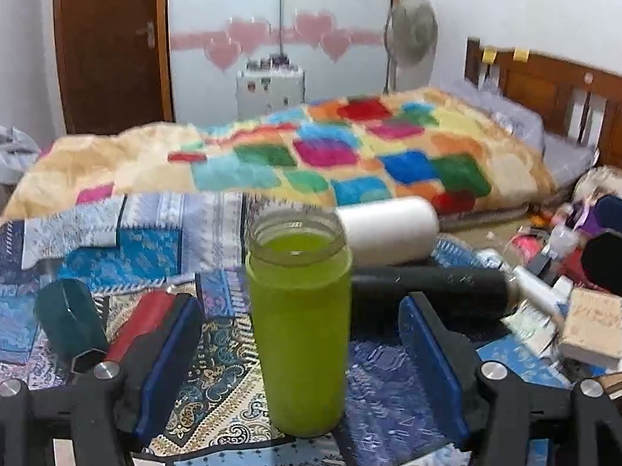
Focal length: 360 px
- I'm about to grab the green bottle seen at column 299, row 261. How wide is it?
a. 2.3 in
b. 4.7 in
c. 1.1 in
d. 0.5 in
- a.
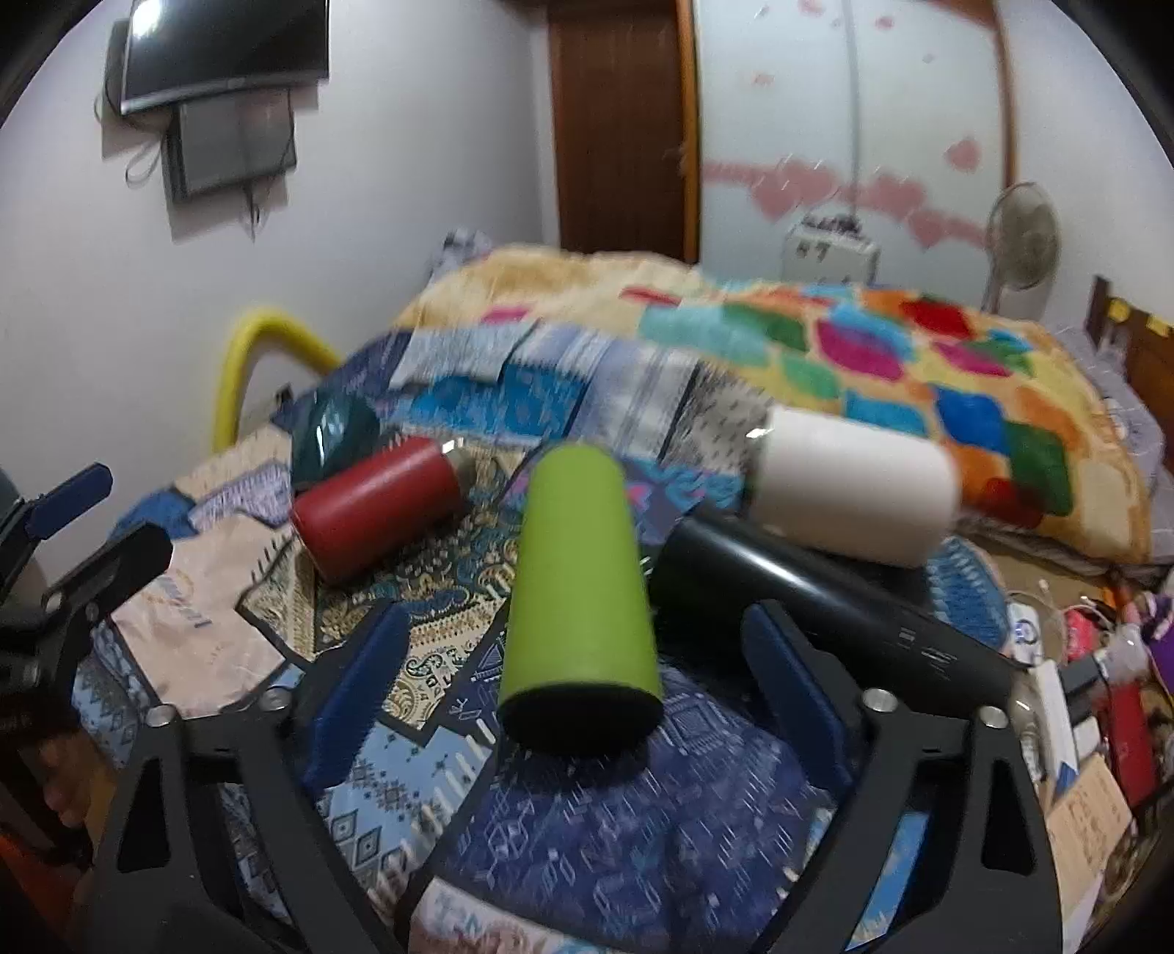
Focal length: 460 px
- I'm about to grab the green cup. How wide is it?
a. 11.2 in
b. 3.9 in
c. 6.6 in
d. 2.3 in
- d.
